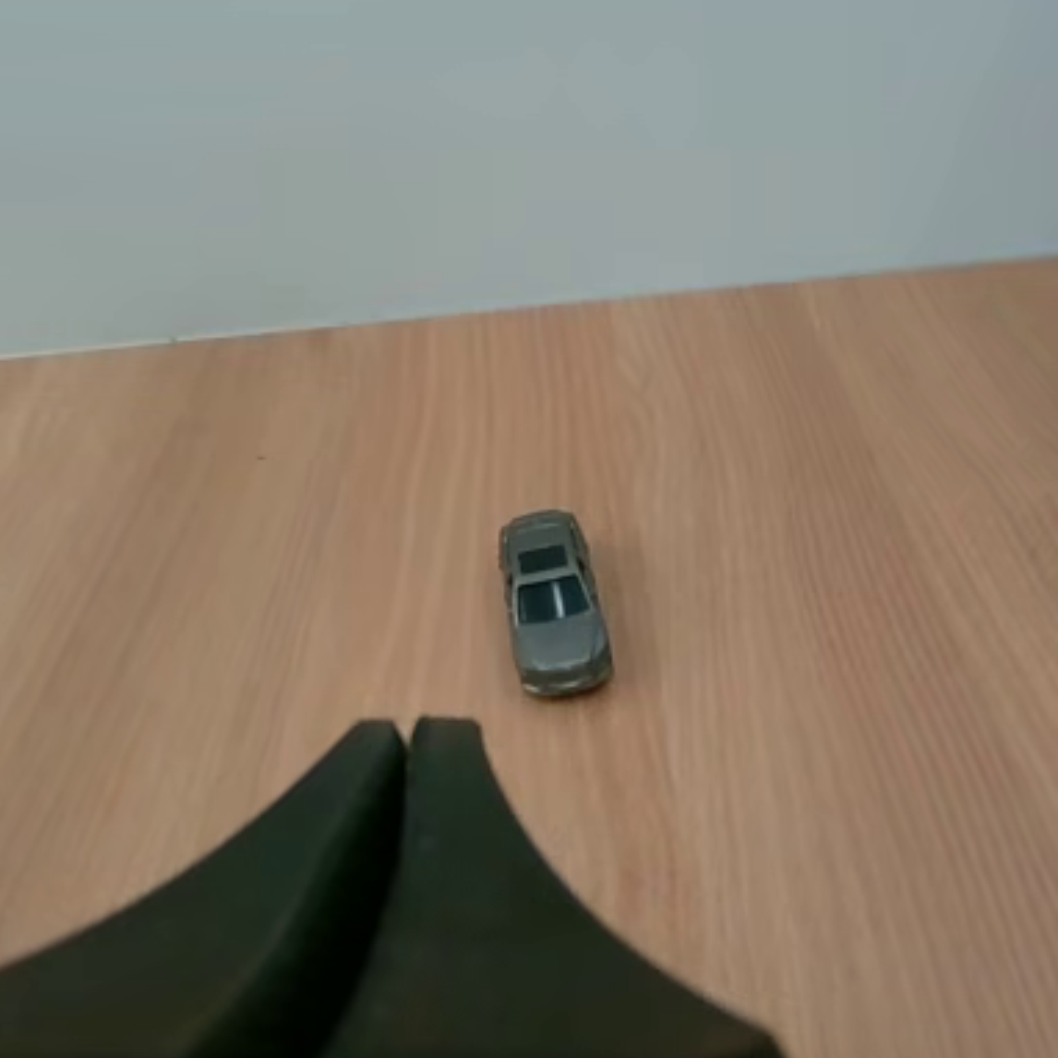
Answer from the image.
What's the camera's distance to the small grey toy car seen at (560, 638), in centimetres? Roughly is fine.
29 centimetres
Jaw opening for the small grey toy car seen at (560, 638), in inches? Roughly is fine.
1 inch
